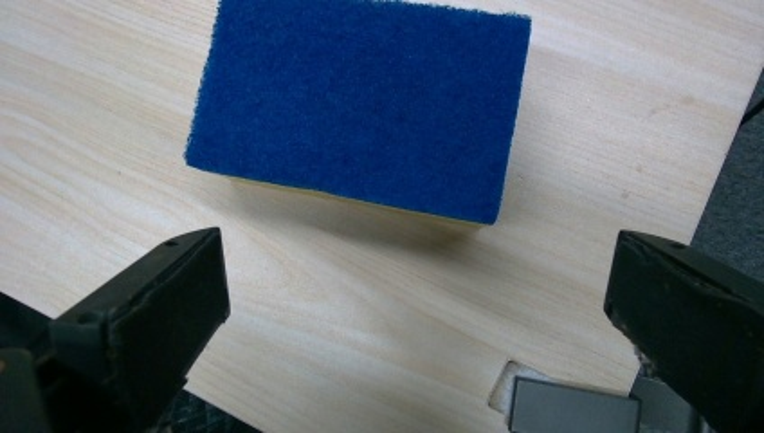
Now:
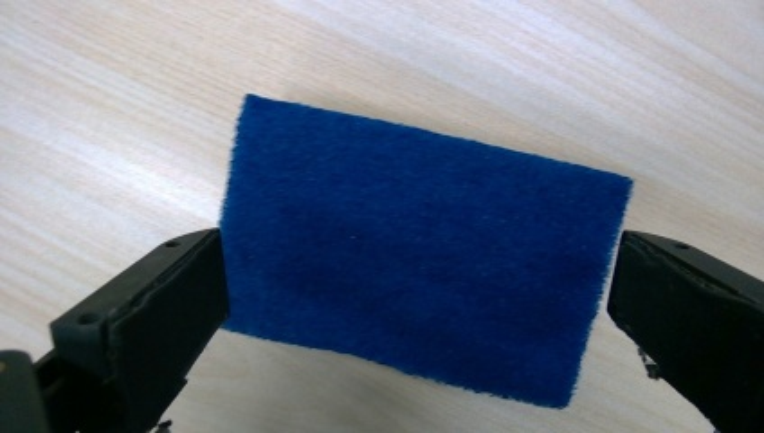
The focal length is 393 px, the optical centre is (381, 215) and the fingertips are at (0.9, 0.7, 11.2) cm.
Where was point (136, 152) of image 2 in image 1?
[149, 72]
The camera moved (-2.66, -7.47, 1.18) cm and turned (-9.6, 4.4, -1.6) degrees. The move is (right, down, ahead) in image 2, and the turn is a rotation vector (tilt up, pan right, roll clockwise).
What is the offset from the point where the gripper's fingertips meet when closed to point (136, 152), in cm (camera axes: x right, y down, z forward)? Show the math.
Match in image 1: (149, 72)
Lens distortion: small
Corrected for the turn = (149, 72) rotated by (9.6, -4.4, 1.6) degrees = (90, -27)
Parallax in y = -27 − 152 = -179 px
Pixels from centre = -27 − 215 = -242 px
Depth = (focal length × move down − pixels from centre × move ahead) ÷ parallax = (393 × (-7.47) − (-242) × 1.18) ÷ (-179) = (-2935.71 − (-285.56)) ÷ (-179) = -2650.15 ÷ (-179) = 14.8 cm
Right of the camera = (x − centre x) × depth ÷ focal length = (136 − 381) × 14.8 ÷ 393 = -9.2 cm
Down from the camera = (y − centre y) × depth ÷ focal length = (152 − 215) × 14.8 ÷ 393 = -2.4 cm
Offset = (right, down, depth) − fingertips = (-9.2, -2.4, 14.8) − (0.9, 0.7, 11.2) = (-10.1, -3.1, 3.6) cm
Between the fingers? no
